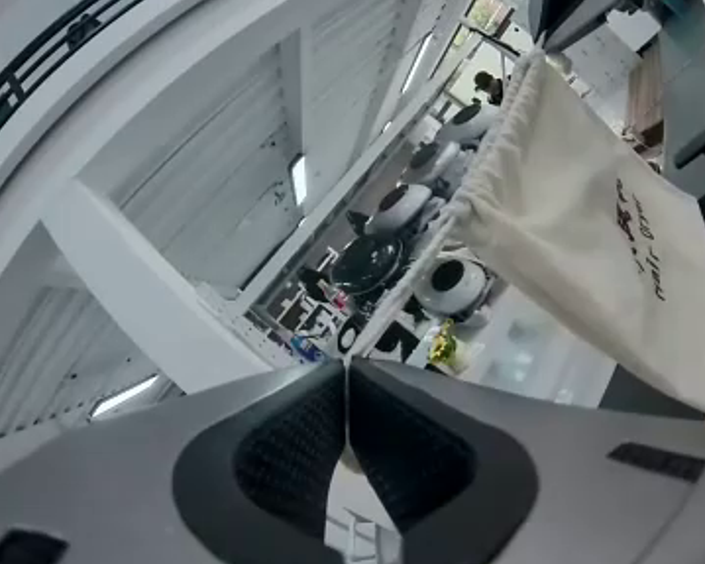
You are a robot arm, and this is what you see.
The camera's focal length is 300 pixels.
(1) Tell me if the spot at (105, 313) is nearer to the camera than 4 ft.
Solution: No
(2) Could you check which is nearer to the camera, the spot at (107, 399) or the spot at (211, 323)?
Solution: The spot at (211, 323)
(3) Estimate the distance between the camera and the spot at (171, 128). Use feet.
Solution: Approx. 4 ft
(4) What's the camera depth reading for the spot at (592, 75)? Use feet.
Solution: Approx. 9 ft
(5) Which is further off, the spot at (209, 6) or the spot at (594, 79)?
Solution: The spot at (594, 79)
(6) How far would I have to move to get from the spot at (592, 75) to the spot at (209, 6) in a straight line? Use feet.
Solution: Approx. 15 ft
